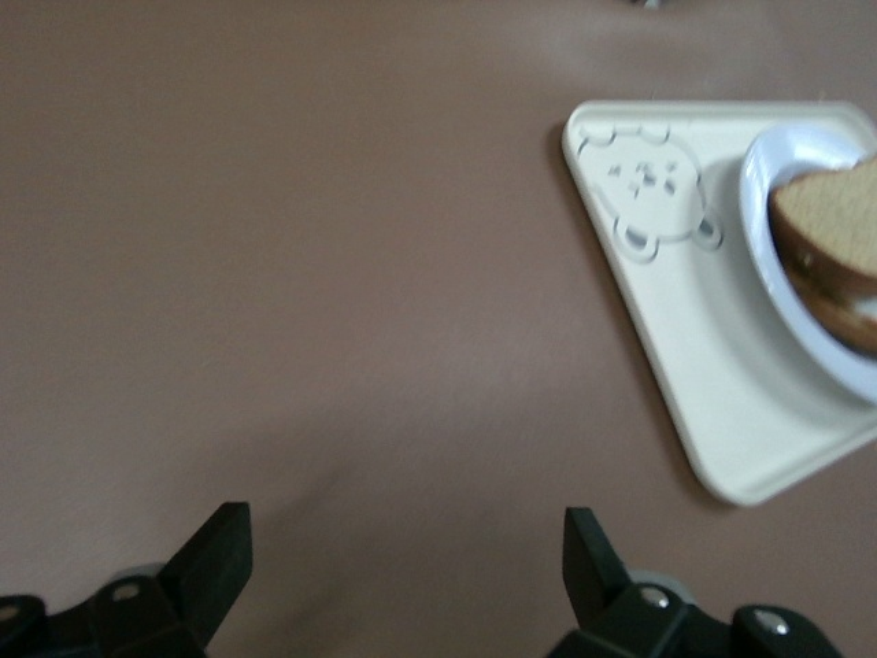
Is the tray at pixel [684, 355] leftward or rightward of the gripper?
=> right
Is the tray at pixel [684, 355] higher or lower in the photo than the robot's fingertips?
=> higher
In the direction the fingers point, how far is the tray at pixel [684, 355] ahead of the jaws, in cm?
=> 16.8
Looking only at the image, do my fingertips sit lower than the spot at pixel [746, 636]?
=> no
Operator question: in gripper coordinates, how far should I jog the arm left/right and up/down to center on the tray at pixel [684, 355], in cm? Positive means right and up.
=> (16.0, 3.5)
